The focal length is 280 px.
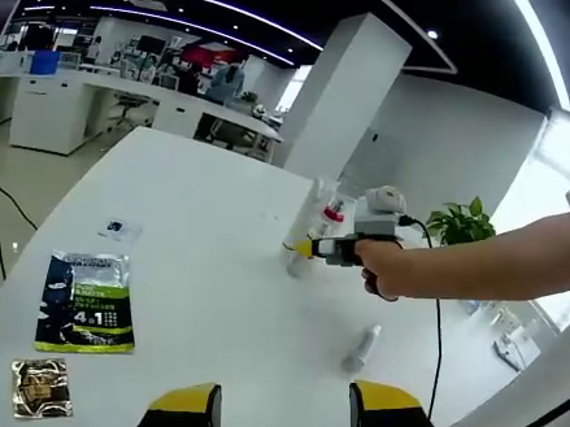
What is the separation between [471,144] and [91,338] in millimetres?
3281

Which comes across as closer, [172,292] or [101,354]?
[101,354]

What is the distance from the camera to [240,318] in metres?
0.340

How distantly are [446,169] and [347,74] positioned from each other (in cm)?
146.9

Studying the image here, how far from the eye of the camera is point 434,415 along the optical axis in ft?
0.992

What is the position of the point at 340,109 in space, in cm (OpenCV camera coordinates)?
(59.4, -113.9, 278.9)

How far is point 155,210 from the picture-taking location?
18.69 inches

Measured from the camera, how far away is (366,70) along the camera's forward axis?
2.620 metres

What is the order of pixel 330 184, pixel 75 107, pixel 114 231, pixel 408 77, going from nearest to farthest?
pixel 114 231, pixel 330 184, pixel 75 107, pixel 408 77

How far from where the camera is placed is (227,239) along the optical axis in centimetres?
50.5

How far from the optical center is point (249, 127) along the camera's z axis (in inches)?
98.37

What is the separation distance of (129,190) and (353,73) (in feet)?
9.111

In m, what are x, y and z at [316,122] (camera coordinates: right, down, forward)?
(0.327, -0.974, 2.804)

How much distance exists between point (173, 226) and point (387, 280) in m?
0.361

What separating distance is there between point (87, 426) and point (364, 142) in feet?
13.681

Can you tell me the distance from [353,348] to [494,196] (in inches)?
103.25

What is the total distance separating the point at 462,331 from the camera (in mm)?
639

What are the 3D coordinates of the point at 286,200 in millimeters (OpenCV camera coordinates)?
(4, -41, 877)

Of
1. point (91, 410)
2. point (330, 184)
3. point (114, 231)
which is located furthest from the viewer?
point (330, 184)

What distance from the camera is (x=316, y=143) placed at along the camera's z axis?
2.920 meters

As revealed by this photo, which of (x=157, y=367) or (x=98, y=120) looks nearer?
(x=157, y=367)

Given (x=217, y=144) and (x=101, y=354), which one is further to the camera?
(x=217, y=144)

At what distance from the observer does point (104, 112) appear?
8.473 ft
